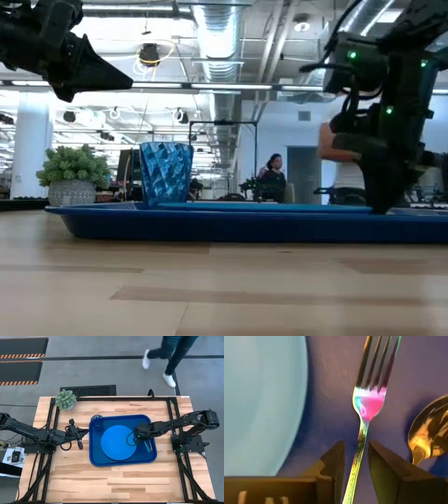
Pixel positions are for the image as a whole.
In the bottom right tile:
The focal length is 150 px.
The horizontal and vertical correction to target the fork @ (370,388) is 13 mm to the right and 38 mm up.
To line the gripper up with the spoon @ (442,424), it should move 64 mm to the right and 15 mm up.
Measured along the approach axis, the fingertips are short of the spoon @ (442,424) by 8 mm.
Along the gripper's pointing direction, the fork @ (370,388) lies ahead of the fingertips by 28 mm.
